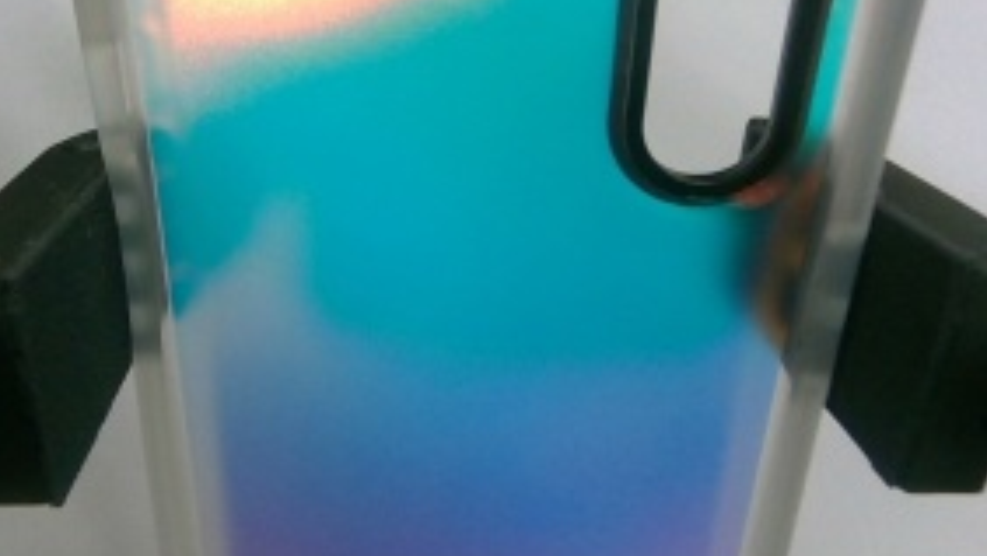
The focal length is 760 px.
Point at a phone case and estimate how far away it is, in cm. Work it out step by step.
Position in the image: (323, 187)
Opposite edges: (121, 217), (870, 203)
Apparent size = sqrt((870 - 121)^2 + (217 - 203)^2) = 749 px
Real size ≈ 7.6 cm
Depth = focal length * real size / apparent size = 760 * 7.6 / 749 = 7.7 cm
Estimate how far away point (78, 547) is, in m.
0.195
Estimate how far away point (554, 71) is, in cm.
7.4
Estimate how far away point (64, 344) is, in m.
0.072
